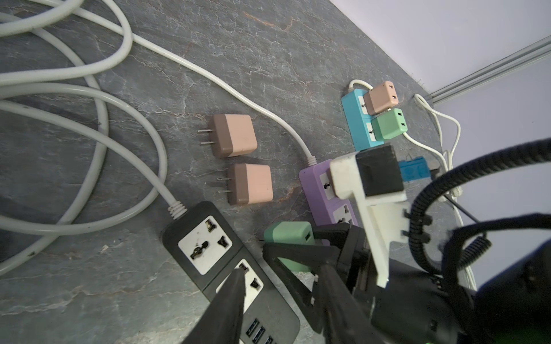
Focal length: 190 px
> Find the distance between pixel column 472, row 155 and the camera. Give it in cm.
62.5 cm
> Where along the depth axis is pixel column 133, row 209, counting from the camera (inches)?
6.5 in
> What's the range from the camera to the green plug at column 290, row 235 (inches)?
7.5 in
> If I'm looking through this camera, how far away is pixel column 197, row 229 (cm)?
16.8 cm
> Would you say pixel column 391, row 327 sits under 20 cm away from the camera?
yes
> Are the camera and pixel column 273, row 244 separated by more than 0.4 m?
no
